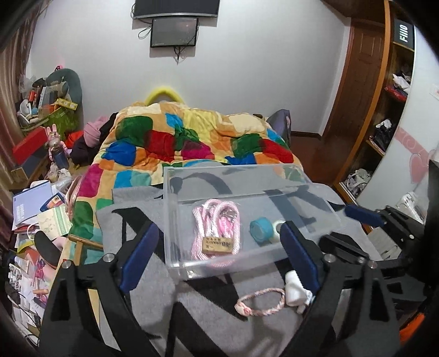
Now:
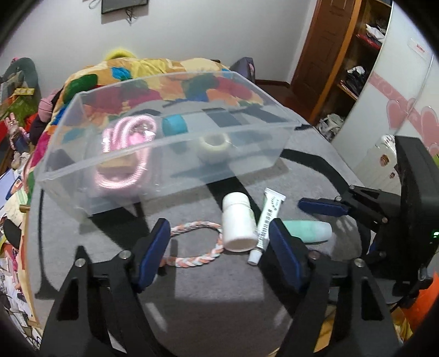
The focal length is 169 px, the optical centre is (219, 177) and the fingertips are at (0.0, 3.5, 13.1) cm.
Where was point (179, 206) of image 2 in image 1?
[257, 277]
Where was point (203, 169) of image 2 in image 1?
[273, 251]
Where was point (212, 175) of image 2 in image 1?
[278, 255]
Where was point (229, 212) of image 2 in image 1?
[290, 284]
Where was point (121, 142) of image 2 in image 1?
[212, 224]
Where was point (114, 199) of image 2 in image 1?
[211, 272]
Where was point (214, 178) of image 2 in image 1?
[280, 257]
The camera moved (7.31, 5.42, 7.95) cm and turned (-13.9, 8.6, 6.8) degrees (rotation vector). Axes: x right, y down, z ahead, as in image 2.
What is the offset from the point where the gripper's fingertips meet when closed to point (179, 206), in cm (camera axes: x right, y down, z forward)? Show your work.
Match in image 1: (257, 277)
Lens distortion: too large to triangulate
Depth ≈ 16.3 cm
Right of the camera = (x - centre x) × depth / focal length = (179 - 219) × 16.3 / 169 = -3.9 cm
Down from the camera = (y - centre y) × depth / focal length = (206 - 177) × 16.3 / 169 = 2.8 cm
Offset = (right, down, depth) - fingertips = (-3.9, 2.8, 16.3) - (0.0, 3.5, 13.1) = (-3.9, -0.7, 3.2) cm
If I closed now, would that point be between the fingertips? no
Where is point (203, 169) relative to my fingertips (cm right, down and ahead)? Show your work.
Match in image 1: (273, 251)
Lens distortion: too large to triangulate
Depth ≈ 16.0 cm
Right of the camera = (x - centre x) × depth / focal length = (203 - 219) × 16.0 / 169 = -1.5 cm
Down from the camera = (y - centre y) × depth / focal length = (169 - 177) × 16.0 / 169 = -0.8 cm
Offset = (right, down, depth) - fingertips = (-1.5, -0.8, 16.0) - (0.0, 3.5, 13.1) = (-1.5, -4.3, 2.9) cm
If I closed now, would that point be between the fingertips? no
